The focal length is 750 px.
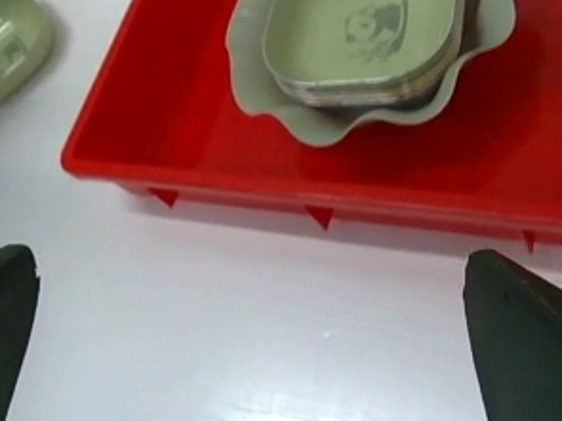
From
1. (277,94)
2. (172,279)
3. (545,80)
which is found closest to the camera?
(545,80)

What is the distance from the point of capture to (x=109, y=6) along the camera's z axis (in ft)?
2.60

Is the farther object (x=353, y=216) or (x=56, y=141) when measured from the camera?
(x=56, y=141)

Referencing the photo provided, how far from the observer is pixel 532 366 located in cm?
11.2

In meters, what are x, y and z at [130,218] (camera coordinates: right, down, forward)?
(-0.130, 0.006, 0.644)

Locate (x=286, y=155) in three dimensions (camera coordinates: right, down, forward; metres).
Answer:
(0.004, -0.045, 0.596)

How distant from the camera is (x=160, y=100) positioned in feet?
2.17

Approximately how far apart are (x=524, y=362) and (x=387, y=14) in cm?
48.2

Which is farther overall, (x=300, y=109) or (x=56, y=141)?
(x=56, y=141)

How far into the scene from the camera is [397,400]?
0.48 m

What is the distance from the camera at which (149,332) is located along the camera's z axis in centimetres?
58.3

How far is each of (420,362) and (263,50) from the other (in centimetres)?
25.6

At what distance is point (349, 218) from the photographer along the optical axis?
1.785 ft

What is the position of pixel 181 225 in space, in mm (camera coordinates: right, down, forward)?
(-81, 12, 615)

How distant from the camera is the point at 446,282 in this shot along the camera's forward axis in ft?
1.62

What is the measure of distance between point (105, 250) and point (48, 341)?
8.8 cm

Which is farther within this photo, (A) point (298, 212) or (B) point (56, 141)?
(B) point (56, 141)

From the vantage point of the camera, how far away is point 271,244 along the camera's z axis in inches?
22.37

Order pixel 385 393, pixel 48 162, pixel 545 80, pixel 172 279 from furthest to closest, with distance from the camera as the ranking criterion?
pixel 48 162
pixel 172 279
pixel 545 80
pixel 385 393

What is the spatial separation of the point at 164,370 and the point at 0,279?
44.5cm

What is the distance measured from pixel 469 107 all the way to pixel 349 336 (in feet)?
0.61

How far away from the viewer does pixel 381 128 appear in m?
0.57

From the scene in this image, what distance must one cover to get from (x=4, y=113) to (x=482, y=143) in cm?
51.7
